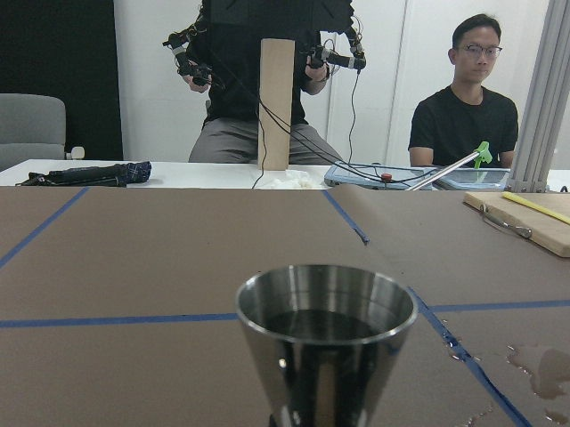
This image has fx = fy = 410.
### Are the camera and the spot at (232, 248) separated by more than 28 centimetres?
yes

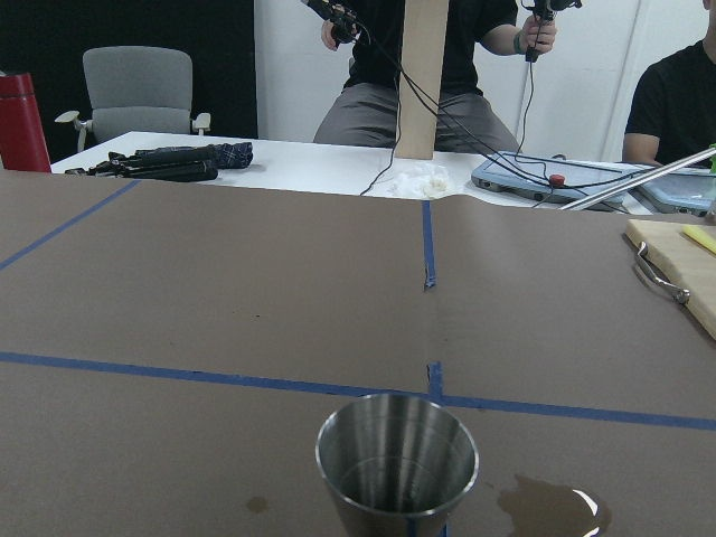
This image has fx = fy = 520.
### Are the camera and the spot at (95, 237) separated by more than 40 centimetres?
yes

